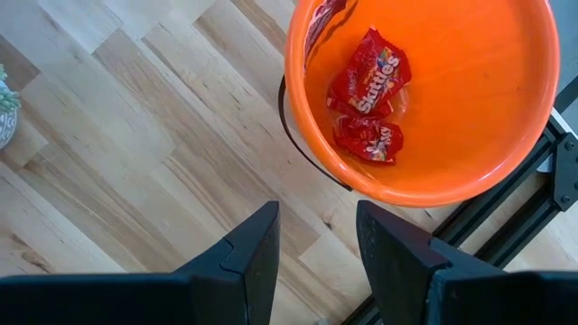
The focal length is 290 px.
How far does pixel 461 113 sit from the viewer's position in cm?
23.5

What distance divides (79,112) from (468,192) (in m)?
0.34

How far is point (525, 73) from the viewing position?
0.19 metres

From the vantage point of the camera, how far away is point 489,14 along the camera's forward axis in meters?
0.20

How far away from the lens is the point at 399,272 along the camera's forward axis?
7.3 centimetres

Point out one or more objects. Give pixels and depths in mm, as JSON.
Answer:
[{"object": "orange bucket", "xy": [433, 99], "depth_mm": 269}]

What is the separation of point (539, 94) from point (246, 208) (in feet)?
0.83

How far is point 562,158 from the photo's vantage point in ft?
1.00

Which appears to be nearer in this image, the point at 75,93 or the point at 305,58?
the point at 305,58

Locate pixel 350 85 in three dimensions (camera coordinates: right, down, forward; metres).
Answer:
(0.054, -0.075, 0.282)

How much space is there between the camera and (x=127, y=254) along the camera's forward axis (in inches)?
11.52

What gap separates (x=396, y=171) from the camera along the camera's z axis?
0.745ft

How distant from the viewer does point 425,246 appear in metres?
0.07

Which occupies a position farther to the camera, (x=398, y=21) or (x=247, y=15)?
(x=247, y=15)

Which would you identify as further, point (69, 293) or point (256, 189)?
point (256, 189)

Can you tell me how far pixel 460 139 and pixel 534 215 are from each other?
0.574 feet

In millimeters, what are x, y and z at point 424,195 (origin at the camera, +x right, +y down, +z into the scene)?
(77, 20, 175)

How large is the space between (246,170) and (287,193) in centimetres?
4.9
